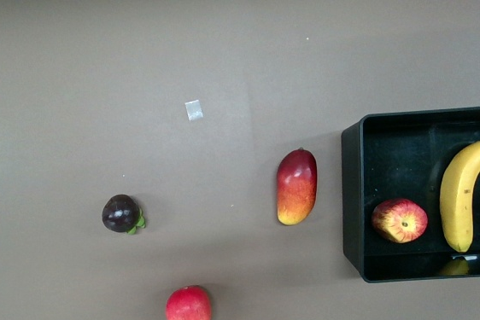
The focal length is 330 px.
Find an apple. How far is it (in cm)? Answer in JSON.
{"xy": [400, 221], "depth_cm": 49.9}
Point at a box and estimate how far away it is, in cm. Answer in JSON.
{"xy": [349, 206], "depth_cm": 53.0}
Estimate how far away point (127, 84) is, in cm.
54.7
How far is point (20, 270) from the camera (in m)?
0.597
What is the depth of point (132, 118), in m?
0.554
